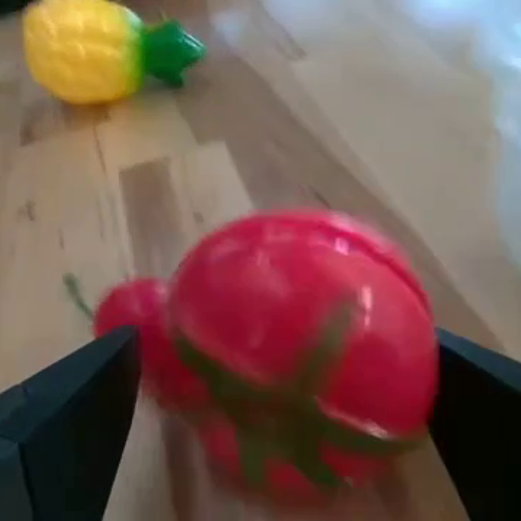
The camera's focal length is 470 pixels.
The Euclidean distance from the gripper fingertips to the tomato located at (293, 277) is 1.3 in.
